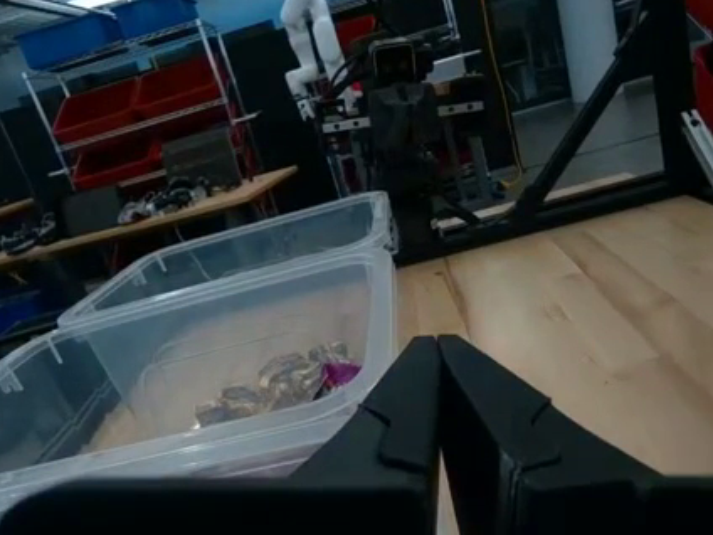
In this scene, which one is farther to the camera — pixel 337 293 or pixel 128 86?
pixel 128 86

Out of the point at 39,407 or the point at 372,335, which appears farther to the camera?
the point at 39,407

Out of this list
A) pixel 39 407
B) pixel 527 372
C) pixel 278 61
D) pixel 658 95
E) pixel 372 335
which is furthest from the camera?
pixel 278 61

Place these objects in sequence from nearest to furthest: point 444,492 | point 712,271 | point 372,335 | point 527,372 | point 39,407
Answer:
point 372,335 → point 444,492 → point 39,407 → point 527,372 → point 712,271

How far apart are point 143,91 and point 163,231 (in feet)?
3.813

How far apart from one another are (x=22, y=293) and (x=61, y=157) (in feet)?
3.616

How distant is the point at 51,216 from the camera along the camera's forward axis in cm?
297.0

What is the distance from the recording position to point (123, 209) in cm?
273.9

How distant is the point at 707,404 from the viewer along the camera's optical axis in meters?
0.334

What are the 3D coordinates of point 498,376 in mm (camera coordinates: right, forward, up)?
(22, 84, -17)

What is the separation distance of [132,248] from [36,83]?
160.0cm

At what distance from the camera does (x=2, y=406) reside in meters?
0.337

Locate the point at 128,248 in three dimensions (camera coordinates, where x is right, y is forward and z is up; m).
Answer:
(-1.293, 3.148, 0.110)

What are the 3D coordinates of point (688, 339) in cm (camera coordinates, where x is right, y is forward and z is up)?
(25.6, 40.6, -5.5)

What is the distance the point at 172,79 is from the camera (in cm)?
350.6

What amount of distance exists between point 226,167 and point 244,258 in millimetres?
2813

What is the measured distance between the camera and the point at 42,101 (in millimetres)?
3717

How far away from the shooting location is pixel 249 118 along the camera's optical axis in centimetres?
358.1

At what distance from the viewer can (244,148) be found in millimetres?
3528

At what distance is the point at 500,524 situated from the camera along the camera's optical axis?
66 mm

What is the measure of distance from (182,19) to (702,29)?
9.291 feet

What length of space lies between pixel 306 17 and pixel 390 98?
220.9cm
